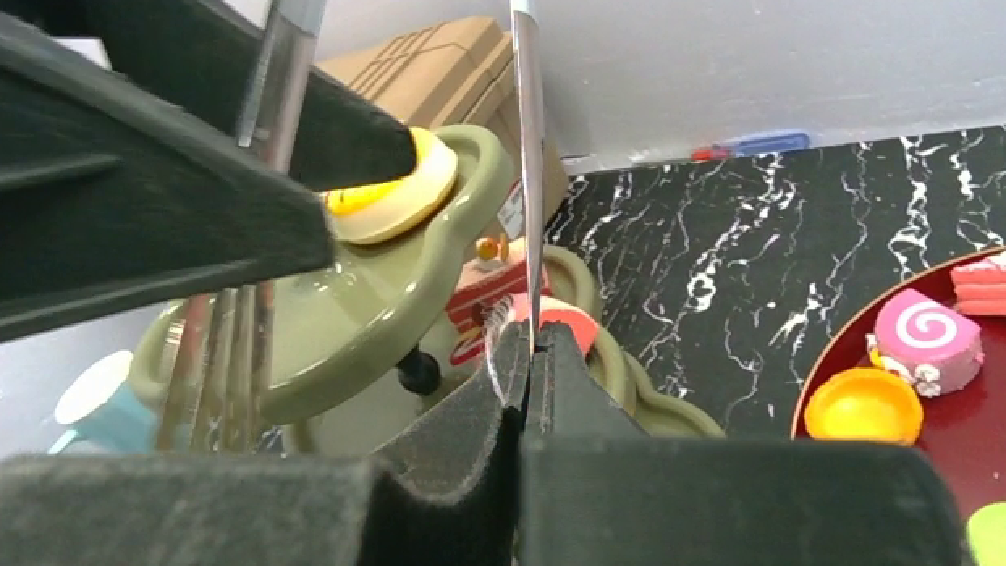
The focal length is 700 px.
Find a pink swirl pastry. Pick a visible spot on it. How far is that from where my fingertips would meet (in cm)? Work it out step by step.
Where the fingertips would meet: pixel (535, 337), depth: about 14.9 cm
Pink swirl pastry: pixel (925, 337), depth: about 41.5 cm
Forward = object depth - fingertip depth = 41.5 - 14.9 = 26.6 cm
Right of the fingertips: about 21.8 cm
Down from the fingertips: about 3.1 cm
Distance = sqrt(forward^2 + right^2 + down^2) = sqrt(26.6^2 + 21.8^2 + 3.1^2) = 34.5 cm
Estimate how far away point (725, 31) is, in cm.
63.9
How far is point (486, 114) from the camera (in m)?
0.617
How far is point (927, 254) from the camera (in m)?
0.506
